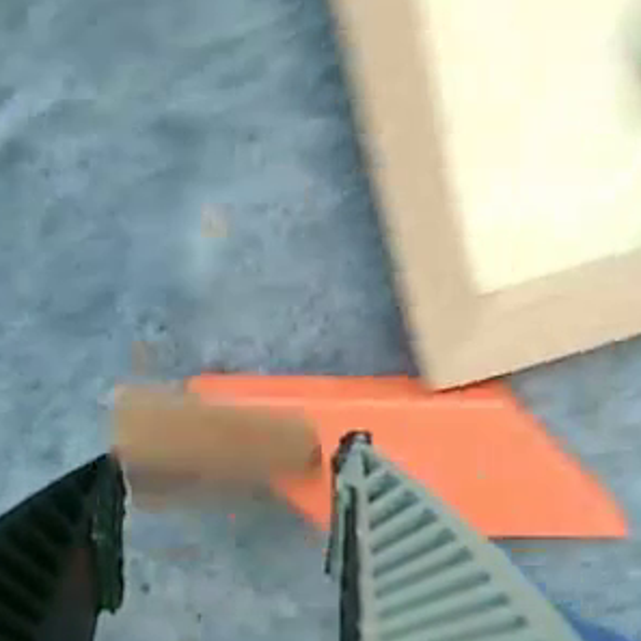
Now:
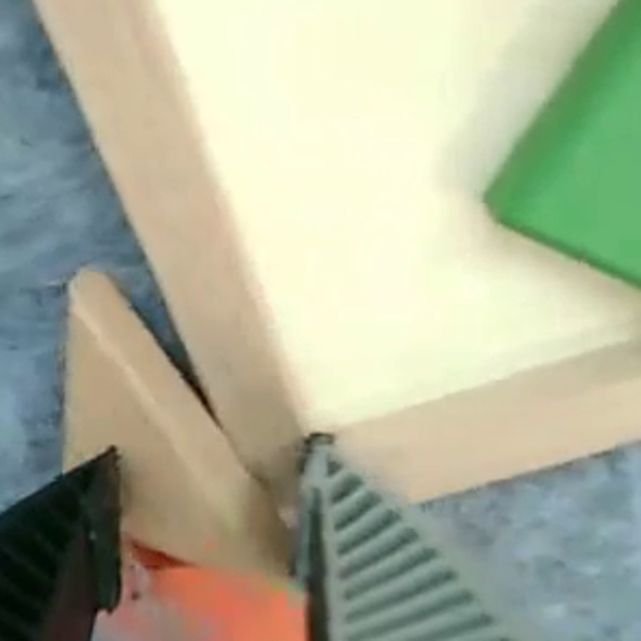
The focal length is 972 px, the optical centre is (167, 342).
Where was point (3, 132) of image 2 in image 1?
out of view
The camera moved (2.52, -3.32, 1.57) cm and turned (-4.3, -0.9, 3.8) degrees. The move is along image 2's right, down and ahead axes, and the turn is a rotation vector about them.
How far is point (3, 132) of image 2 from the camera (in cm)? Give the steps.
In image 1: out of view, so can't triangulate
Depth ≈ 10.5 cm
